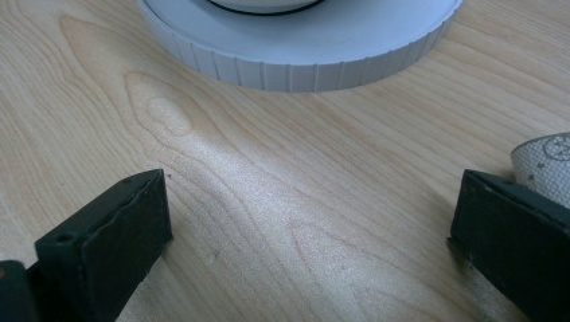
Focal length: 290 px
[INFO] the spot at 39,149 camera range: 11.0 cm
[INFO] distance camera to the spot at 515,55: 13.1 cm
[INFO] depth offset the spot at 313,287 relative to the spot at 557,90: -3.4 cm
